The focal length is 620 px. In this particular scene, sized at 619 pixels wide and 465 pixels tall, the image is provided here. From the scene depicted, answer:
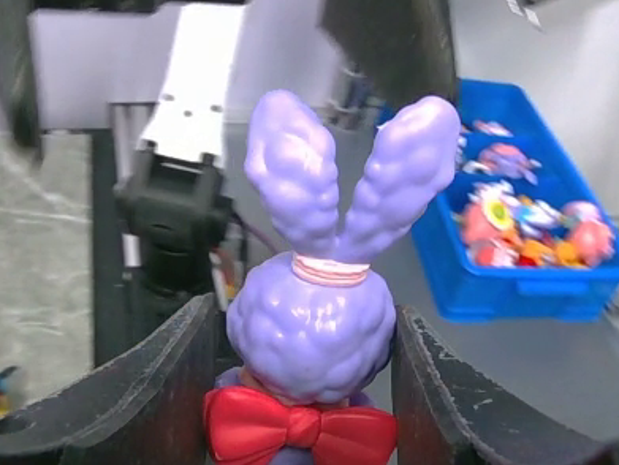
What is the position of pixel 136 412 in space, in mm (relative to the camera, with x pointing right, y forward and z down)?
(-23, 84, 24)

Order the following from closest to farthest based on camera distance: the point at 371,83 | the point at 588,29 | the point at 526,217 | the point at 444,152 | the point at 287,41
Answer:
the point at 444,152 → the point at 371,83 → the point at 526,217 → the point at 287,41 → the point at 588,29

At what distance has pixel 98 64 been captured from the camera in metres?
0.737

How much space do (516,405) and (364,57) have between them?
4.07 inches

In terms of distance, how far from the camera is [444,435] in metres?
0.075

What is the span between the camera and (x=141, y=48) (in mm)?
737

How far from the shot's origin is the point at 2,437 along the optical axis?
69 mm

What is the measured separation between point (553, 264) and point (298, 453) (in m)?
0.556

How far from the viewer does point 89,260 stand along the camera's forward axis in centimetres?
60.6

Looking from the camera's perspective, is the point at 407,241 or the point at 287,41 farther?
the point at 287,41

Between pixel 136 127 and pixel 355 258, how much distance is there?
0.685 metres

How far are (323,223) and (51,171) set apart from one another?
64.1cm

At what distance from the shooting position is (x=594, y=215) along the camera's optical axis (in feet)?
2.153

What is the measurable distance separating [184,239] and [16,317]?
17.5 cm

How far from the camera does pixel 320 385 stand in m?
0.122

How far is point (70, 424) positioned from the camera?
7.8cm

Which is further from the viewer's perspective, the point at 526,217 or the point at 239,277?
the point at 526,217

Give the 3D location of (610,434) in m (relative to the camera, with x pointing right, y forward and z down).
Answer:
(0.284, 0.567, 0.190)

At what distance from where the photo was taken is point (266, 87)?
2.705 feet

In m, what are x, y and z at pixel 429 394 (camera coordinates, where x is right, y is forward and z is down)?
(0.018, 0.091, 0.024)

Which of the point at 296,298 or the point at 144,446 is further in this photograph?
the point at 296,298

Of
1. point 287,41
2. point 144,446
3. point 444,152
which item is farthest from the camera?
point 287,41
